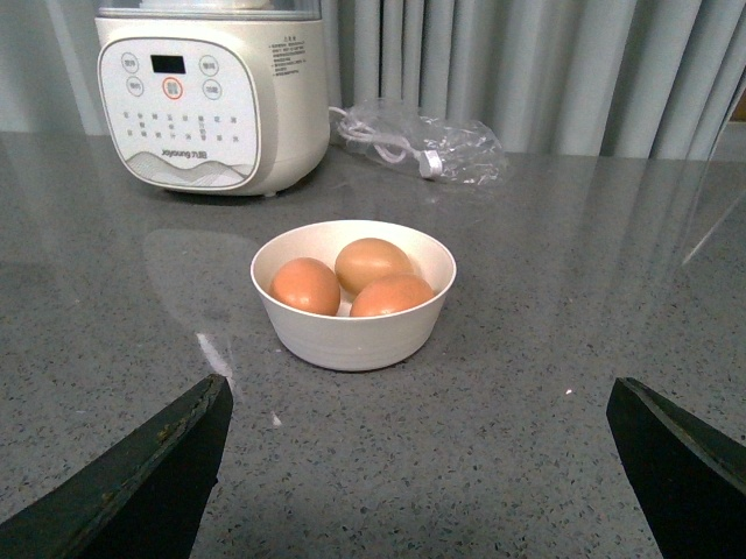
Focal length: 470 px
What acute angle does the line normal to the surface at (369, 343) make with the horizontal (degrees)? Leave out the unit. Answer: 14
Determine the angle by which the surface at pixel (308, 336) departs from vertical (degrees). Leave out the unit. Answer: 16
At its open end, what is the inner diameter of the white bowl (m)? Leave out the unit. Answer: 0.111
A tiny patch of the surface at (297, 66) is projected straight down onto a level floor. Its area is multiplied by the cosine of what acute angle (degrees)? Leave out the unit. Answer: 86
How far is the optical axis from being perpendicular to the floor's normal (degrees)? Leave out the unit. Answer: 30
